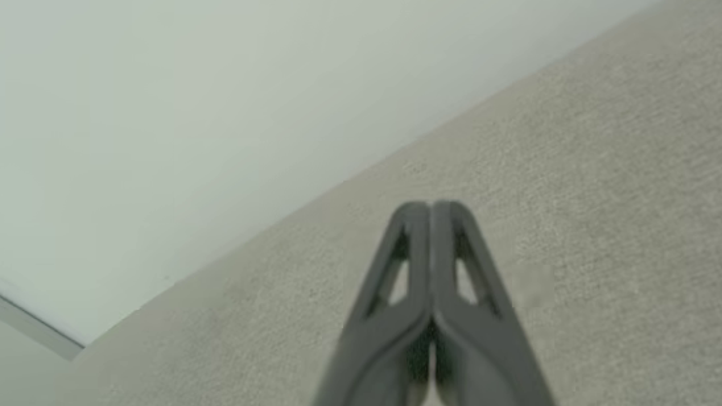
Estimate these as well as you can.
Query: what depth is pixel (632, 289) at
Result: Maybe 24.7 cm.
Query: Need depth of pixel (694, 114) from the camera.
Result: It's 29.1 cm away.
Query: Checking: how far is pixel (490, 168) from my camera right now?
Result: Close to 38.7 cm.
Query: Would you say pixel (188, 85) is behind pixel (598, 373), depth-wise, from the camera's view? (yes/no)
Result: yes
Query: Could you estimate how far pixel (668, 194) is from the camera?
Result: That's 26.6 cm.
Query: How far into the scene is pixel (3, 320), counting from the camera?
Result: Somewhere near 110.6 cm.
